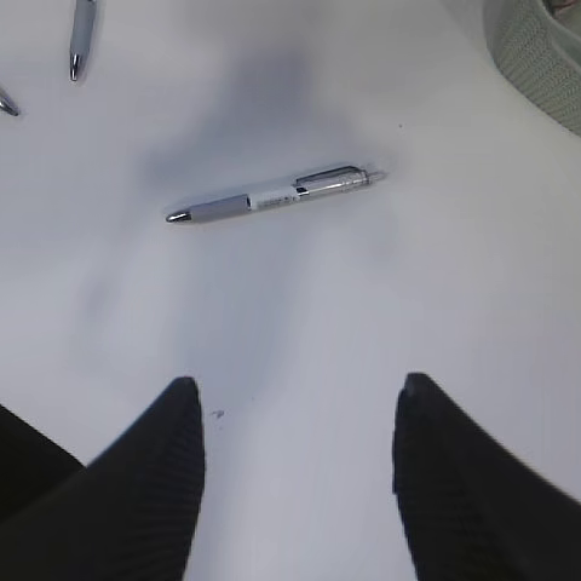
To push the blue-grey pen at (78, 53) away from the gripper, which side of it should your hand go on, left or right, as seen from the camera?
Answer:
right
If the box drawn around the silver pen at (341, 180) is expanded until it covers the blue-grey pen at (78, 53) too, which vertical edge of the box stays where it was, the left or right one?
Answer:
right
